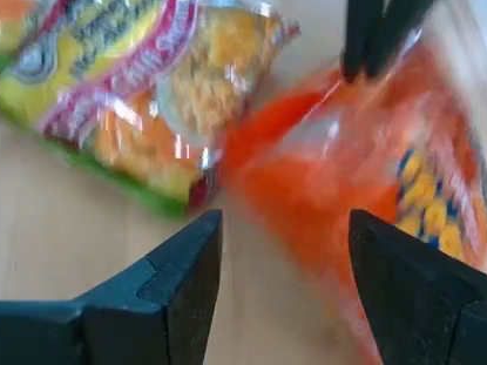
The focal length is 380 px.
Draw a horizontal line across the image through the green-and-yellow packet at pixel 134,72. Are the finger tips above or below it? The finger tips appear below the green-and-yellow packet at pixel 134,72 in the image.
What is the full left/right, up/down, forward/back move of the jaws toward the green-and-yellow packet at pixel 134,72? Roughly 0.062 m left, 0.033 m up and 0.076 m forward.
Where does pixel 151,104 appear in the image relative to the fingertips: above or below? Pixel 151,104 appears above the fingertips in the image.
